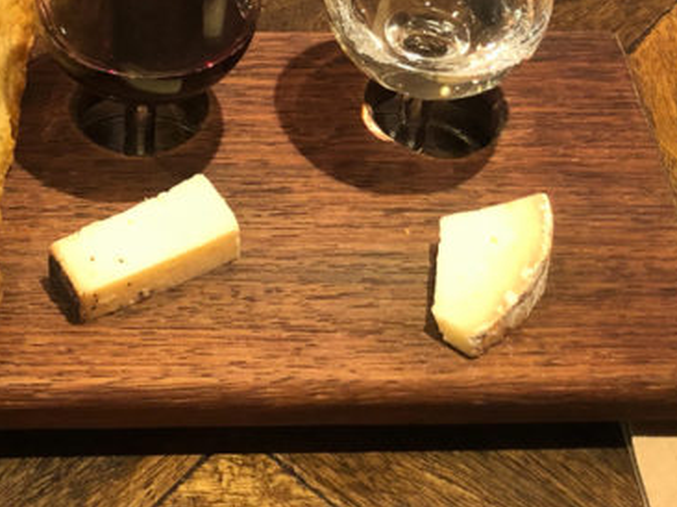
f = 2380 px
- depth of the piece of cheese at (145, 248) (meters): 0.610
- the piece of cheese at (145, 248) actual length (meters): 0.049
